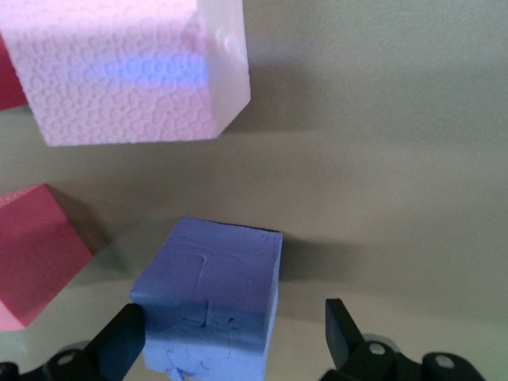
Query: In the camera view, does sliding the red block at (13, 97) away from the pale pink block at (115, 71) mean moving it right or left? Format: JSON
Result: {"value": "left"}
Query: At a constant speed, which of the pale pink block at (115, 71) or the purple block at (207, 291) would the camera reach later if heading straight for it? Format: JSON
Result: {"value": "the purple block"}
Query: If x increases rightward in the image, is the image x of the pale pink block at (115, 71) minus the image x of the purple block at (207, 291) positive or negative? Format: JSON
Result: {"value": "negative"}
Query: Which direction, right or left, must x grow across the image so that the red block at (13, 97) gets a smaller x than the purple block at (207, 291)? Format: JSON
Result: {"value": "right"}
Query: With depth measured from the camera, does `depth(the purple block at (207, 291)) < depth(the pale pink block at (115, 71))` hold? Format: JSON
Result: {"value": "no"}
